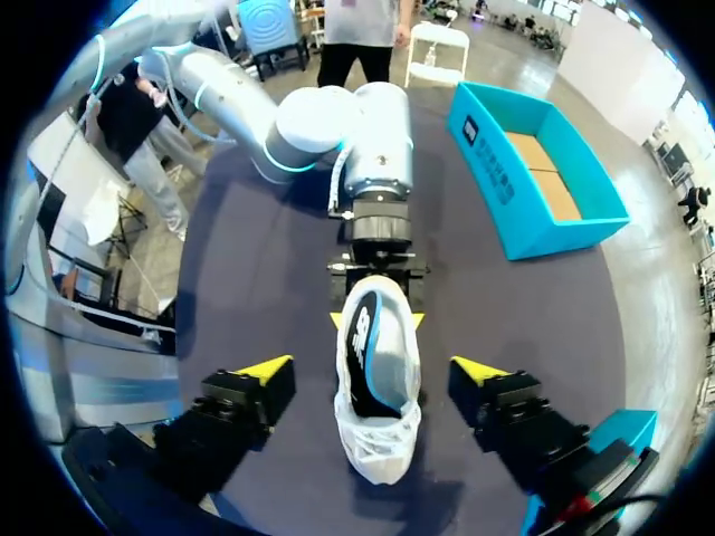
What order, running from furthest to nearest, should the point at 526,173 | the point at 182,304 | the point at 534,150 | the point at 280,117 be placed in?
the point at 534,150 → the point at 182,304 → the point at 526,173 → the point at 280,117

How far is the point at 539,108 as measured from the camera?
0.38m

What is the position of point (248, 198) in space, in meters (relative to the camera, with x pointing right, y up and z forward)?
(-0.261, 0.160, 0.425)

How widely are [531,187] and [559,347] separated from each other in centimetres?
28.6

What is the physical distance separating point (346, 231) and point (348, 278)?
11.1cm

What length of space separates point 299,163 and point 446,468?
1.689 feet

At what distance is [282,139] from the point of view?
9.72 inches

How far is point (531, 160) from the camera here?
44.3 centimetres

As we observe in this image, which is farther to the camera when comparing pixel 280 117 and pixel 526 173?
pixel 526 173

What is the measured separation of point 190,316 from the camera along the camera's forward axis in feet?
1.14

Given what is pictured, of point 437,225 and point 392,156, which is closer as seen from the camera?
point 392,156

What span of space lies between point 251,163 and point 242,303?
334 mm

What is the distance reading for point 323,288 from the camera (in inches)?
14.20

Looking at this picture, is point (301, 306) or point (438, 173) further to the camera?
point (438, 173)

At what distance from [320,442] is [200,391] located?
0.782 ft

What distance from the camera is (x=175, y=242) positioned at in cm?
130.3

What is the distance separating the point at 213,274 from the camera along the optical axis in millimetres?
374

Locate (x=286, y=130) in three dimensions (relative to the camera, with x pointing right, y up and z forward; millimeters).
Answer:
(-107, 178, 237)

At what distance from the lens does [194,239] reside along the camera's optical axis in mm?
401

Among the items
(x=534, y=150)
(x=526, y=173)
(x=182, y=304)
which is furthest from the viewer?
(x=534, y=150)

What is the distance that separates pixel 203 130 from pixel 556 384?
10.570 ft

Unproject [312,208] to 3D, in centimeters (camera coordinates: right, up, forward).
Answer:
(-11.1, 12.1, 40.8)

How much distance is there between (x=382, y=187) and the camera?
0.28 meters
